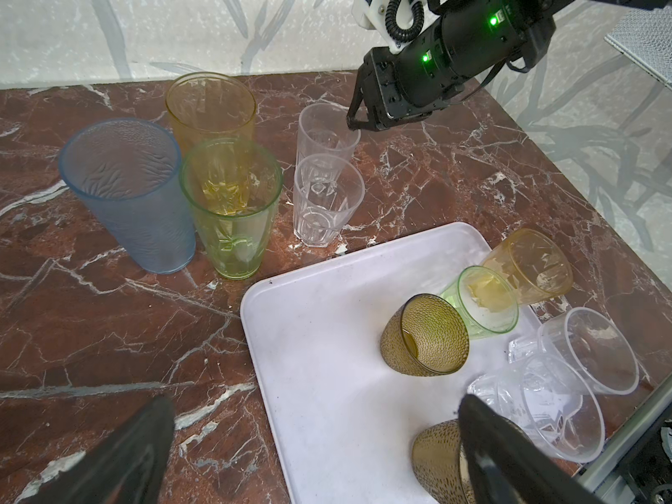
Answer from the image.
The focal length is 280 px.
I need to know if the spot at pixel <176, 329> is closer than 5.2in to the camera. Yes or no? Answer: No
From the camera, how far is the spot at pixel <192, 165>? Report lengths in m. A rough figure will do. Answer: 0.23
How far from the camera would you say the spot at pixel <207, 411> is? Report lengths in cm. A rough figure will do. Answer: 27
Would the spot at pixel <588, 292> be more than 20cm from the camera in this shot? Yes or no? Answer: Yes
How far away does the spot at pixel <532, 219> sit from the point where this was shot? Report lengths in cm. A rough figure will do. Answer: 54
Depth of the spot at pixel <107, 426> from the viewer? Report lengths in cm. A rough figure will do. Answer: 24
